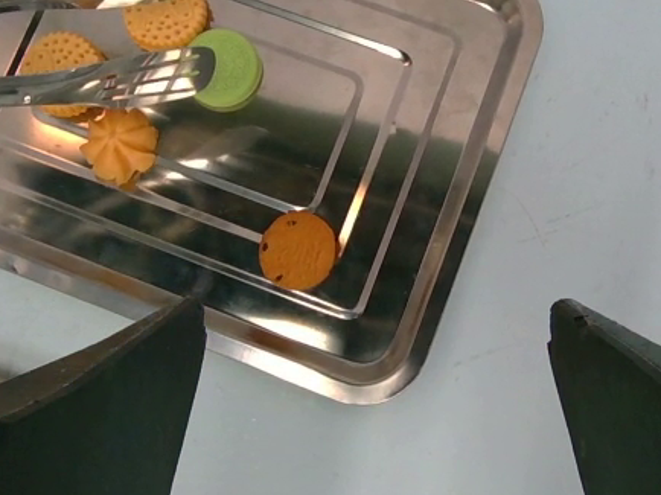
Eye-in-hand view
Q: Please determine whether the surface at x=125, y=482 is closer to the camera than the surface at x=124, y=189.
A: Yep.
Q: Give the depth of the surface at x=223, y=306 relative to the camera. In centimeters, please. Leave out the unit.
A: 33.3
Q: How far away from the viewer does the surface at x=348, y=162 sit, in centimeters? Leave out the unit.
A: 33.6
